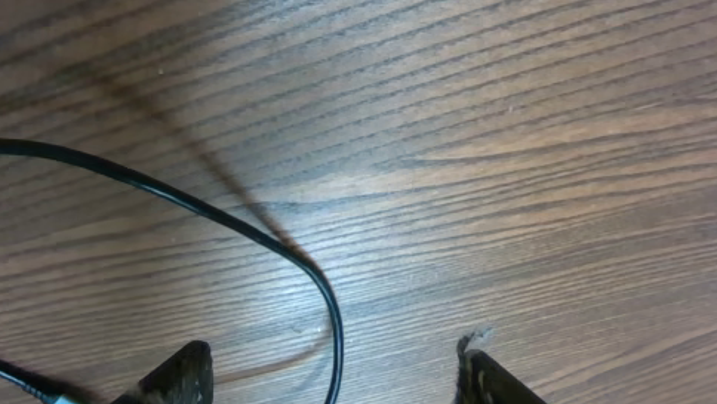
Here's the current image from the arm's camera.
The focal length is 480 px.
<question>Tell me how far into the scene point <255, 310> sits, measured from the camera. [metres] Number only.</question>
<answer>0.229</answer>
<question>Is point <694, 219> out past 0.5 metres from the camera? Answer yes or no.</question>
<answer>No</answer>
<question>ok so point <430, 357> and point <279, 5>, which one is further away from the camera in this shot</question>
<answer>point <430, 357></answer>
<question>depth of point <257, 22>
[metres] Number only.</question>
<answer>0.169</answer>
